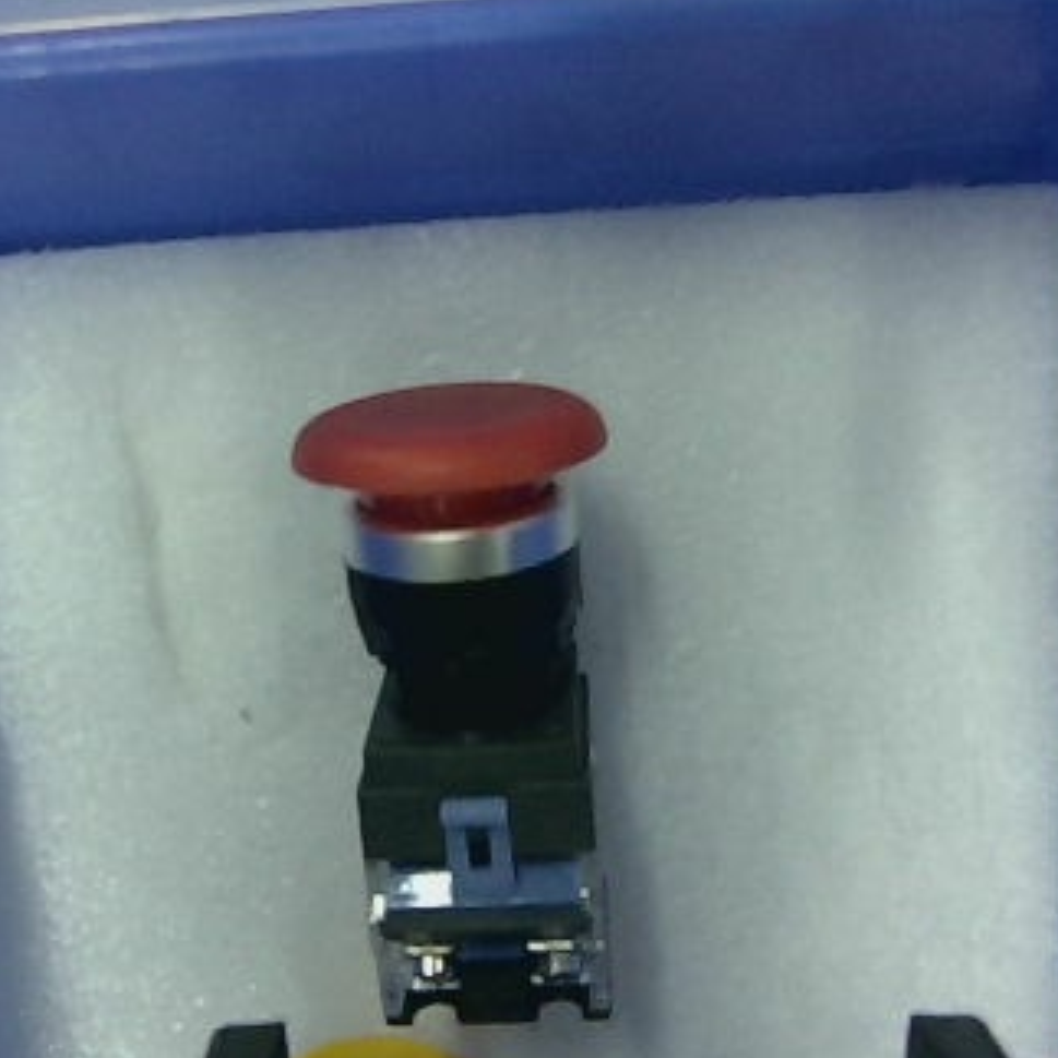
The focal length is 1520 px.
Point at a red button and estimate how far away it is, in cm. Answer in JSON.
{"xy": [447, 450], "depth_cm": 17.5}
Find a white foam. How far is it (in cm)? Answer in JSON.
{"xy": [827, 506], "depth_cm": 21.8}
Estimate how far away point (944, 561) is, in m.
0.220
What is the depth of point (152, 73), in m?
0.174
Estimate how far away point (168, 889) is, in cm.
22.6
